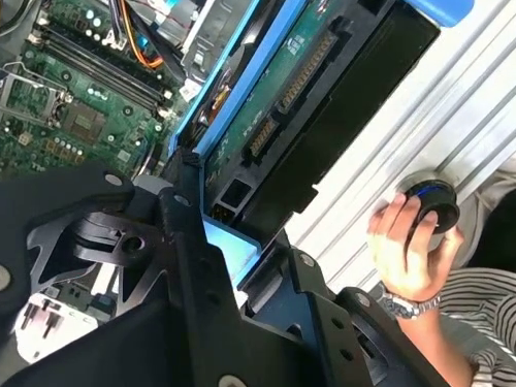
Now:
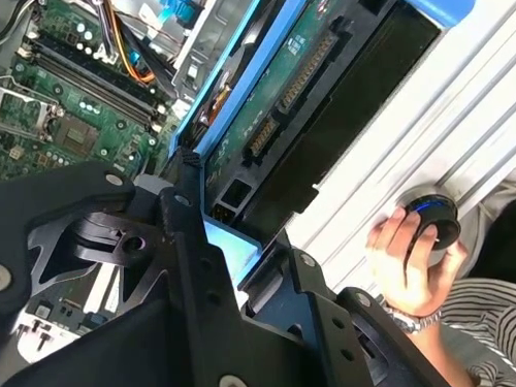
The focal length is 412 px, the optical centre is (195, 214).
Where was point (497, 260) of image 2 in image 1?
[496, 249]
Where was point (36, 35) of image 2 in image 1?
[46, 22]
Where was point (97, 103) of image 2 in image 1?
[105, 90]
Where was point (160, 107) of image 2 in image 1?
[167, 93]
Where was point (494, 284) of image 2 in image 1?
[493, 273]
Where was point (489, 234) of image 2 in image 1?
[487, 224]
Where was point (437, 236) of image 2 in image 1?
[437, 222]
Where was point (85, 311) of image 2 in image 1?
[92, 293]
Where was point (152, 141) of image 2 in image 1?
[158, 127]
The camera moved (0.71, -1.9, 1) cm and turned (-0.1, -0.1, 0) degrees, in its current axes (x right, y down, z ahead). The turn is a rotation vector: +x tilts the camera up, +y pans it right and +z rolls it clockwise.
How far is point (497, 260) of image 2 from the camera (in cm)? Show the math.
Same point in image 1: (496, 249)
Lens distortion: too large to triangulate
Depth ≈ 72.6 cm
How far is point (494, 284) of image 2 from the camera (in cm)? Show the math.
Same point in image 1: (493, 273)
Lens distortion: too large to triangulate
Depth ≈ 72.5 cm
